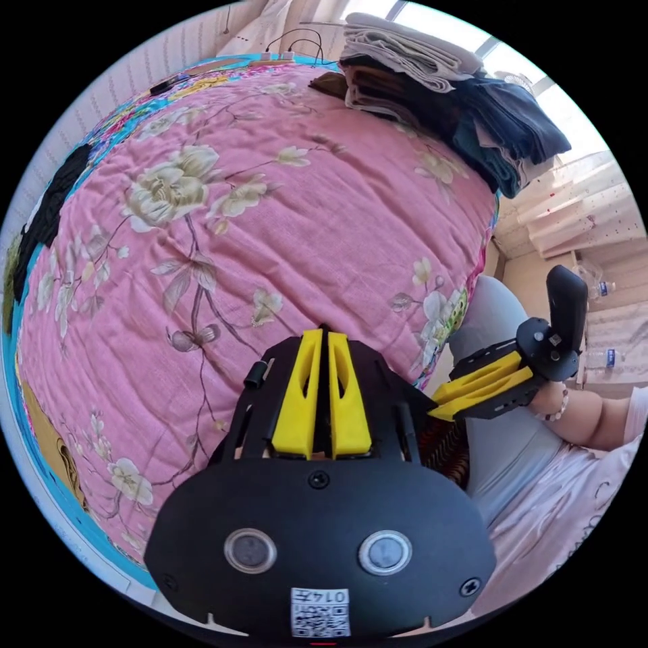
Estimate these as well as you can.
How far away does the surface at [228, 365] sit from the point where this was shot?
7.9in.
Checking: how far is the surface at [248, 320] from my camera right now?
8.3in.
Say whether the surface at [304, 192] sits closer to the lens than the surface at [195, 452] does.
No.
Determine whether the surface at [356, 260] is positioned farther from the camera than the surface at [223, 402].
Yes.
What's the z-distance of the surface at [302, 292] from the camera?
8.8in.
The surface at [223, 402] to the surface at [302, 292], how far?
6.4in.
